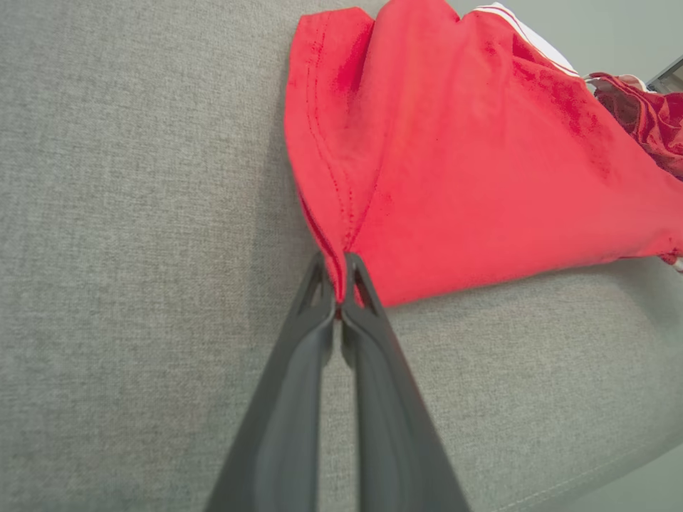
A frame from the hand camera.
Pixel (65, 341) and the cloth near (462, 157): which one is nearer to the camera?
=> pixel (65, 341)
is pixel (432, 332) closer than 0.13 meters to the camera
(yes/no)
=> no
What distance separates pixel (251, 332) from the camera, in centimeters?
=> 12.9 centimeters
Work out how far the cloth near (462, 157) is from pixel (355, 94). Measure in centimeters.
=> 7.5 centimeters
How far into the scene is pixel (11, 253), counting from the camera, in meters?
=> 0.102 meters
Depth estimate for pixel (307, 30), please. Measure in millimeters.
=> 202 millimeters
